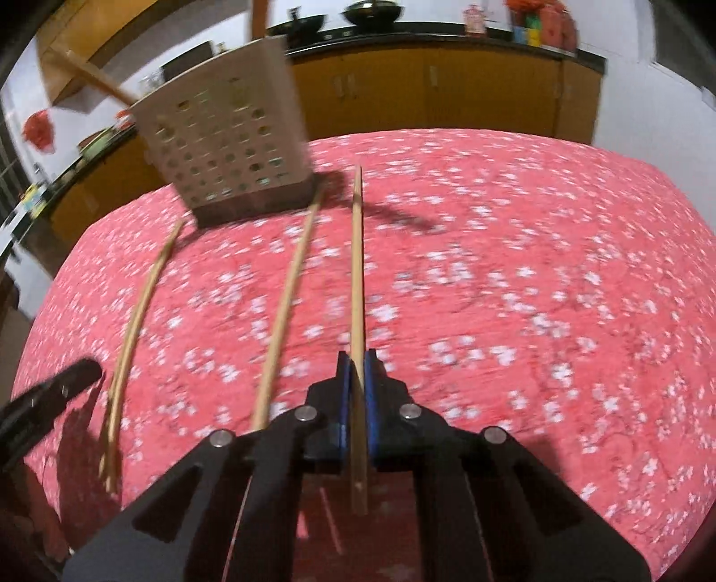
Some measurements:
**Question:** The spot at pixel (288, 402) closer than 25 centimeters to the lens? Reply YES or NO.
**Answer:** YES

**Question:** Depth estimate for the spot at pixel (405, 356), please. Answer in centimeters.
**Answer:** 13.0

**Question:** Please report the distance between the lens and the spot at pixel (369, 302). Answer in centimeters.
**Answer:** 15.2

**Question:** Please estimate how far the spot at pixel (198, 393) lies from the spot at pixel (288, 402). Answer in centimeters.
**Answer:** 5.8

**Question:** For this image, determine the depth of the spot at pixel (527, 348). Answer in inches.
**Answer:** 4.7

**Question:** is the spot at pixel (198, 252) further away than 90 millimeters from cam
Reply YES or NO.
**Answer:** YES

